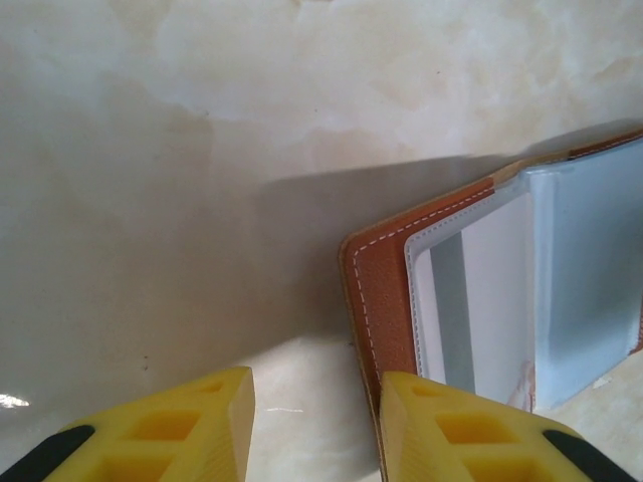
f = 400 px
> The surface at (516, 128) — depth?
About 0.126 m
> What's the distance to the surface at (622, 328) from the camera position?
About 0.164 m
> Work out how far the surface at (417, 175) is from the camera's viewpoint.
About 0.113 m
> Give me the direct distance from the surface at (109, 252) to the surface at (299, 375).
About 0.060 m
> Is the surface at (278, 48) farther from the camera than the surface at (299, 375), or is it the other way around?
The surface at (299, 375)
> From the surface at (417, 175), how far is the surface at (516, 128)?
About 0.041 m
